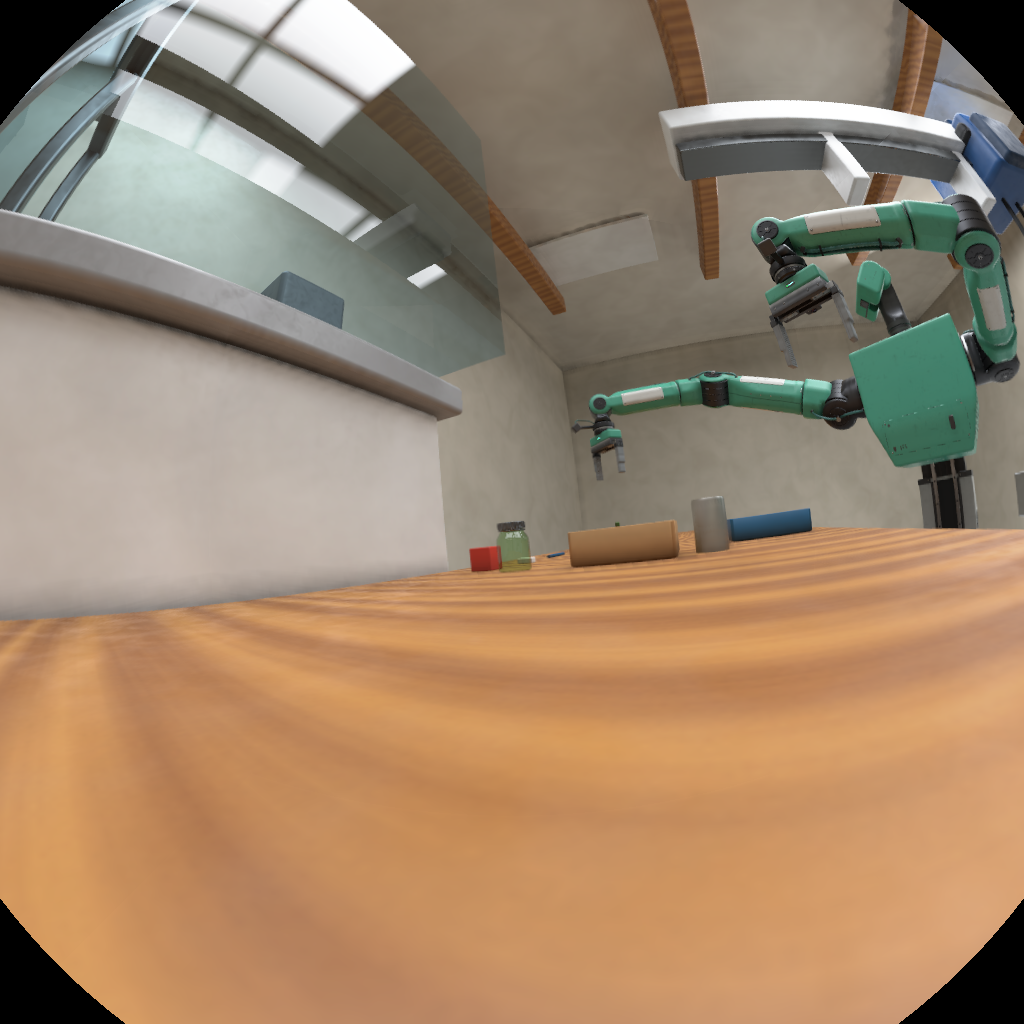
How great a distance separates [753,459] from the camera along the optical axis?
15.661 feet

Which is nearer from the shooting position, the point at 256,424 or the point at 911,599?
the point at 911,599

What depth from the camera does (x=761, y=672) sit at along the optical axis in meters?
0.097

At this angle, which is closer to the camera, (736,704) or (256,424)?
(736,704)

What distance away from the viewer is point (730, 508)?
4919mm

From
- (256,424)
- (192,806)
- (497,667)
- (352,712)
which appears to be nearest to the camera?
(192,806)

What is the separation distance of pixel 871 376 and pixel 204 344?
1343 millimetres

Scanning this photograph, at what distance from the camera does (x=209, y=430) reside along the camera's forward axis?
430mm

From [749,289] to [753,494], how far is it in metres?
2.811

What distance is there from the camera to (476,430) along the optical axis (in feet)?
10.806

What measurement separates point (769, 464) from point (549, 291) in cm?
385.8

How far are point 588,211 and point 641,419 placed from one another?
3.415 metres

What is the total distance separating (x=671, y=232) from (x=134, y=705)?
4236mm

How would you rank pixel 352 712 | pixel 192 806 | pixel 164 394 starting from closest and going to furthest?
1. pixel 192 806
2. pixel 352 712
3. pixel 164 394

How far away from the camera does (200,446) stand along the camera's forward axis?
416mm

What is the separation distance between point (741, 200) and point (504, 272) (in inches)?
98.12

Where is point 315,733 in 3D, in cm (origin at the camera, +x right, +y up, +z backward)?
(-5.6, -6.4, -8.8)

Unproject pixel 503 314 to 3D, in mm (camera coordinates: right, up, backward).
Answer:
(-101, 2353, -4198)

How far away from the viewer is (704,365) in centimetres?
509.0

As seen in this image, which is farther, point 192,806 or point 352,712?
point 352,712

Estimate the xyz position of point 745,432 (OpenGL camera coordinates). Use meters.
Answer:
(3.386, 1.153, -4.826)

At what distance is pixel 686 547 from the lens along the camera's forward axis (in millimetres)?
792

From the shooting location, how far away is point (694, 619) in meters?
0.181
